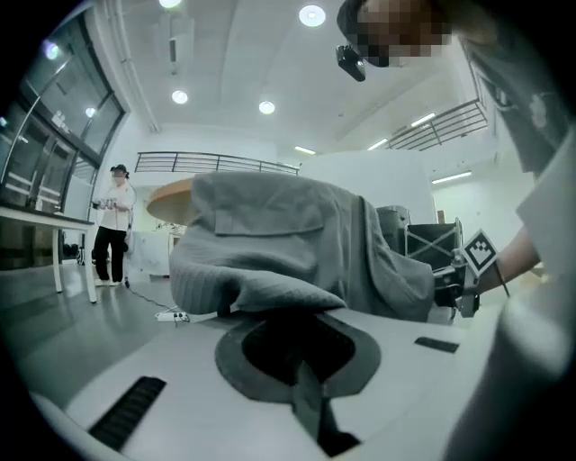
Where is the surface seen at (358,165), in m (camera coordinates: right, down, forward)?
(1.462, -1.447, 2.594)

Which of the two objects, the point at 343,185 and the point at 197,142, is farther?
the point at 197,142

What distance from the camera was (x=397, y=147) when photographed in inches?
127.50

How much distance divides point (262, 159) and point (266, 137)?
136.7 centimetres

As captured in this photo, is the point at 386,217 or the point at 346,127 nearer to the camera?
the point at 386,217

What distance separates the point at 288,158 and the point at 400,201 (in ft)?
19.521

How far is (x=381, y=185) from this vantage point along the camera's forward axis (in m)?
2.148

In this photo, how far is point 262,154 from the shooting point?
4.842m

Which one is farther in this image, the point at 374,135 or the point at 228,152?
the point at 374,135

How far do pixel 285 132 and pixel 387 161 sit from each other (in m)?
4.909

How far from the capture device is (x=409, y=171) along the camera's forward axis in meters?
1.668

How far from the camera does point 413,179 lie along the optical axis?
1616 millimetres

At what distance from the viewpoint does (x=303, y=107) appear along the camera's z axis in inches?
170.65

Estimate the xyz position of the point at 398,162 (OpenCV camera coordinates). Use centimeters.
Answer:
(183.0, -118.9, 181.8)

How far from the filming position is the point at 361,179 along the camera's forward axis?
255.1 cm

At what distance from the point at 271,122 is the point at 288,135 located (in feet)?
3.217

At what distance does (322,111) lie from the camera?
4474 millimetres

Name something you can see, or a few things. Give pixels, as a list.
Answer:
- person [112, 230]
- hem [271, 293]
